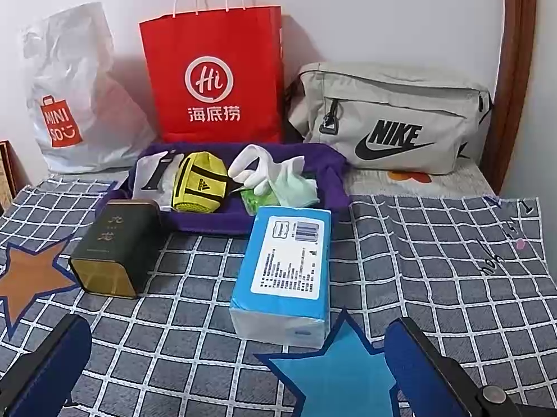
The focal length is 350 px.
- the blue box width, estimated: 8.8cm
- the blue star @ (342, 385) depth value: 28.4cm
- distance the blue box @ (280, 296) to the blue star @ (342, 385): 10.4cm
